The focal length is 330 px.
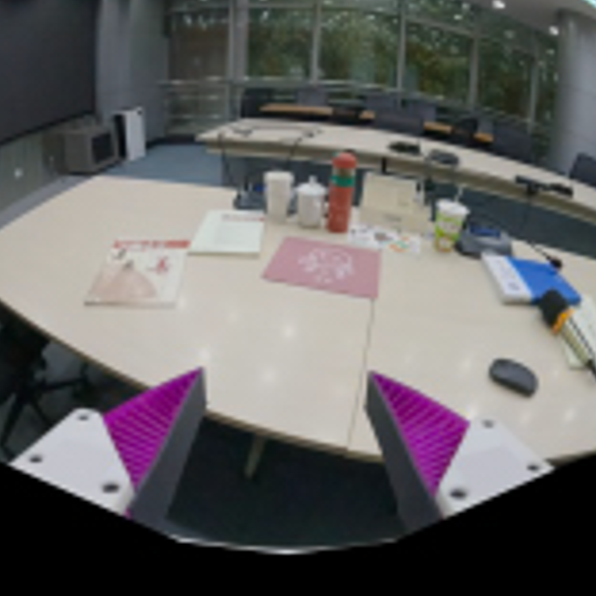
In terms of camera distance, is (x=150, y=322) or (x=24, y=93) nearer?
(x=150, y=322)

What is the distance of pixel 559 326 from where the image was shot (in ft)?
1.946

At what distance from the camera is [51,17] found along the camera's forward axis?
1946 millimetres

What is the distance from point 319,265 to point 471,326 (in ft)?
1.262

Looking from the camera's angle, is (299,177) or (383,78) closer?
(299,177)

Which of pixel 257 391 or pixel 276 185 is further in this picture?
pixel 276 185

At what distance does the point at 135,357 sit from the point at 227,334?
17.4cm

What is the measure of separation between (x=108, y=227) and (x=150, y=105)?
4.815 meters

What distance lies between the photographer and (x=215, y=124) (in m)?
4.991

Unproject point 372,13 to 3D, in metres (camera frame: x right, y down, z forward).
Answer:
(1.225, -4.307, 3.648)

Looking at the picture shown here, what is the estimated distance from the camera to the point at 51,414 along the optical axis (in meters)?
1.112

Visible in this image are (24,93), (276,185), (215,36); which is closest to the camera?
(276,185)

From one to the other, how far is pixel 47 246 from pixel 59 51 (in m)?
3.920

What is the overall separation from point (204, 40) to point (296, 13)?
1583mm

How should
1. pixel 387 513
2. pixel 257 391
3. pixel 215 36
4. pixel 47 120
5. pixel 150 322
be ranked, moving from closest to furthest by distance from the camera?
pixel 257 391, pixel 150 322, pixel 387 513, pixel 47 120, pixel 215 36

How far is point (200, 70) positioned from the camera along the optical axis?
4.425 metres

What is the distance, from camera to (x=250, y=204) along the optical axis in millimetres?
1030

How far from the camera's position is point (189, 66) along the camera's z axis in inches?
172.88

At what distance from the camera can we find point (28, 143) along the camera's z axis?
9.026ft

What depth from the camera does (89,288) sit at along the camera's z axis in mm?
661

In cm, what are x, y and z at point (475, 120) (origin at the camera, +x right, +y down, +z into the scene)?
(175.7, -164.6, 256.3)

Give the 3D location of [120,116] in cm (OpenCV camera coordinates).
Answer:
(-243.4, -239.2, 358.1)

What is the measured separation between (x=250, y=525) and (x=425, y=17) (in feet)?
20.140
